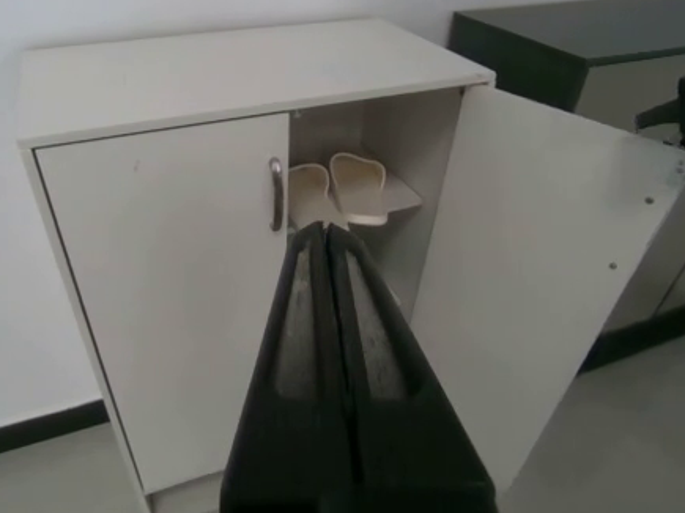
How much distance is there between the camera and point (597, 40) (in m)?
0.78

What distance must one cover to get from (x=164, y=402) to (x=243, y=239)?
283 millimetres

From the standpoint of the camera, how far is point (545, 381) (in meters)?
0.73

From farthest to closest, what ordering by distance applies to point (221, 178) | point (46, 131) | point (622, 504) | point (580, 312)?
point (622, 504)
point (580, 312)
point (221, 178)
point (46, 131)

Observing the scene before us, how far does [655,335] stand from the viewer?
4.919 feet

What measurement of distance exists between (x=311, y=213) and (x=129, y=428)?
1.319 feet

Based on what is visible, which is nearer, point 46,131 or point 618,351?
point 46,131

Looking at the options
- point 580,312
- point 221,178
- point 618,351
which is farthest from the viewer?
point 618,351

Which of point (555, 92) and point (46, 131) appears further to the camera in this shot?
point (555, 92)

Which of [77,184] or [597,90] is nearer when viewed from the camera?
[77,184]

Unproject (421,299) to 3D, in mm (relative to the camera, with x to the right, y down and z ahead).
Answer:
(131, 75, 902)

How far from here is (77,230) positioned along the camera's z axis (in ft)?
1.60

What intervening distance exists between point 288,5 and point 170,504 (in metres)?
0.91

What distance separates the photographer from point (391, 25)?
0.79 metres

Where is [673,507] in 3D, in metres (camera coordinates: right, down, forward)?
(0.723, 0.556, 1.210)

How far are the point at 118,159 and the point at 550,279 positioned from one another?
0.53 metres

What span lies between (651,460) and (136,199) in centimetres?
133.0

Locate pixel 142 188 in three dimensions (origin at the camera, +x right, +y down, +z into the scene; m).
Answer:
(-0.203, -0.069, 0.501)

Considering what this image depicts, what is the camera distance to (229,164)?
21.07 inches

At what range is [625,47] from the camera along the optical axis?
0.76 m

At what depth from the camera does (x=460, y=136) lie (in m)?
0.71

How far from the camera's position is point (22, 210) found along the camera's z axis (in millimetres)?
747

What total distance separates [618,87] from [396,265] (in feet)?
1.37
